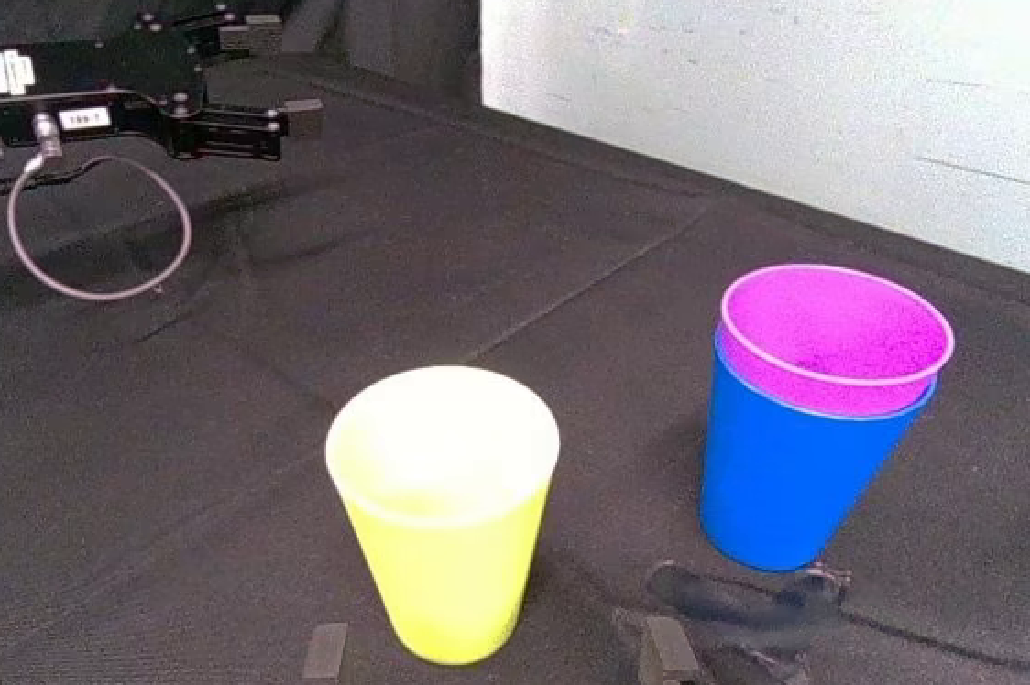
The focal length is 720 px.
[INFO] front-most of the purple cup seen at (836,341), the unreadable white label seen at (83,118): The purple cup.
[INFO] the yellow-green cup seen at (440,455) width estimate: 2 in.
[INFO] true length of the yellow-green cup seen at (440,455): 3 in.
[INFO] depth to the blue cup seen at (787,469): 9 in.
